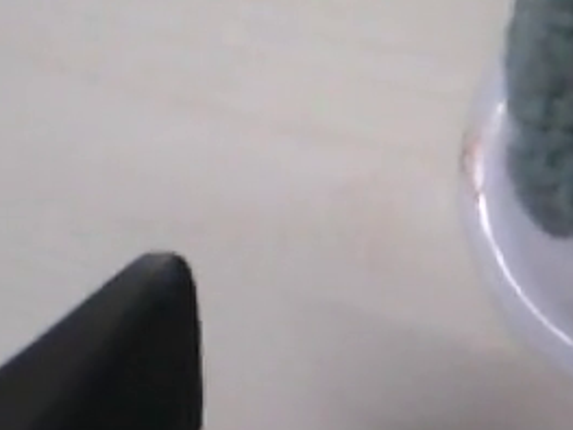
### Which sits further from the lens, point (401, 365) or point (260, 5)?
Point (260, 5).

### Along the optical axis, what's the offset from point (460, 27) to point (33, 44)? Round it.
0.05 m.

### Please report the distance between the lens and point (332, 1). Round it.
0.19 m.

### Work out how far point (460, 27) is from point (332, 1). Round it.
0.03 m.

### How much distance lies between point (190, 25) and point (401, 365), point to point? Round it.
0.08 m.

